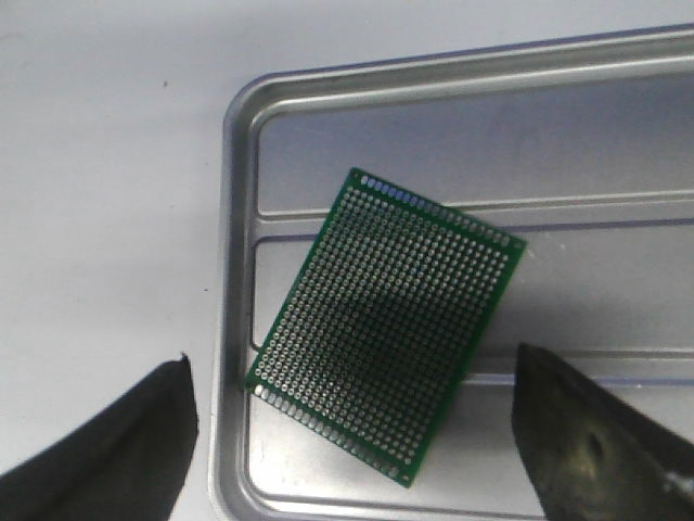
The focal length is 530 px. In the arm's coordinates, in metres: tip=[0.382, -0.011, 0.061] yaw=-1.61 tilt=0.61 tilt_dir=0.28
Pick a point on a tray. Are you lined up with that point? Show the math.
Tray: pixel (560, 141)
Spot straight below the gripper: (390, 385)
Gap right in the picture ≈ 0.056 m
Gap up in the picture ≈ 0.072 m
Picture right, in the arm's axes = (cos(yaw), sin(yaw)) = (cos(-1.61), sin(-1.61)) = (-0.039, -0.999)
Picture up, in the arm's axes = (-sin(yaw), cos(yaw)) = (0.999, -0.039)
Move = gap right * picture right + gap up * picture up = 0.056 * (-0.039, -0.999) + 0.072 * (0.999, -0.039) = (0.070, -0.059) m
Goal = tip + move = (0.382, -0.011) + (0.070, -0.059) = (0.452, -0.070) m
Distance to move = sqrt(0.070^2 + (-0.059)^2) = 0.092 m
Lined up (within 0.02 m)? 0.092 >= 0.02, so no
